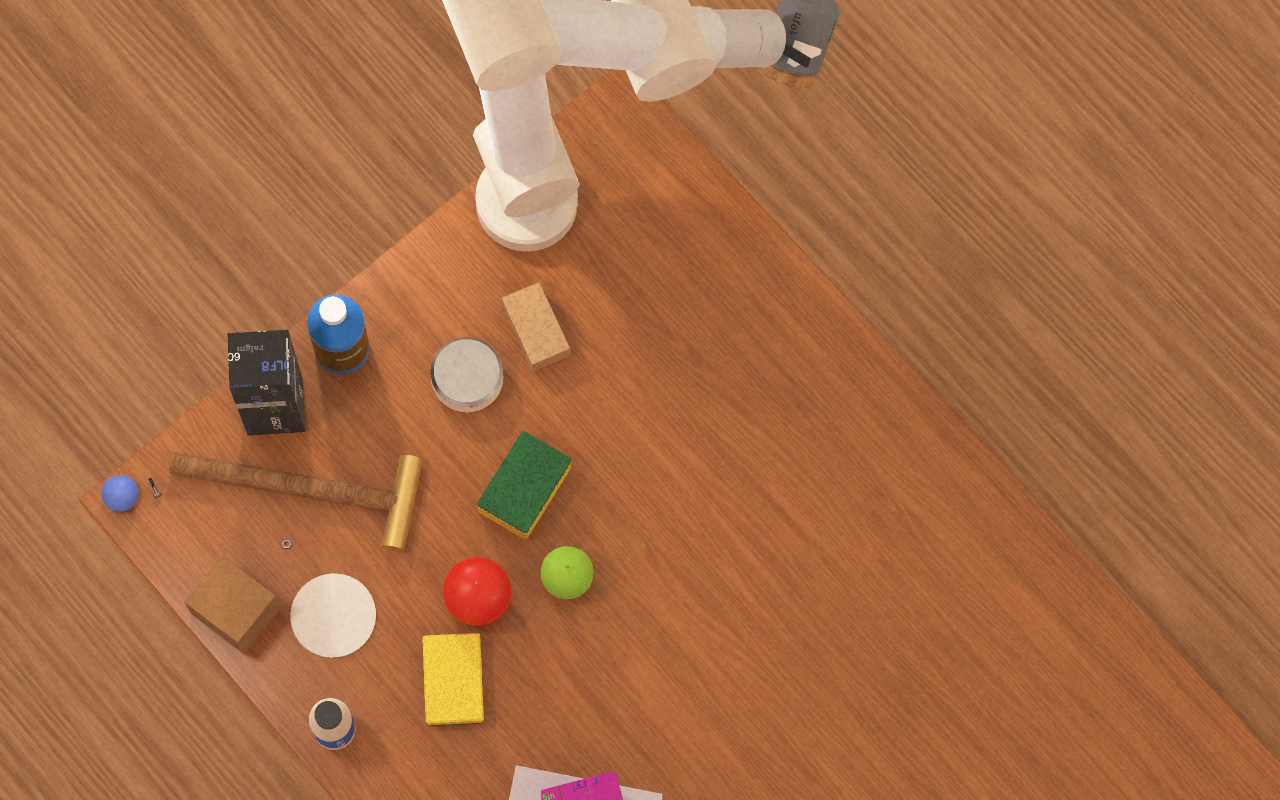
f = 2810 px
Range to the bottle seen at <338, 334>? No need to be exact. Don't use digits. three hundred twenty-one centimetres
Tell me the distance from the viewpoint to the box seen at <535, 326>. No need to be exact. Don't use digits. three hundred thirty-two centimetres
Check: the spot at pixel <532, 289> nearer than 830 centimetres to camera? yep
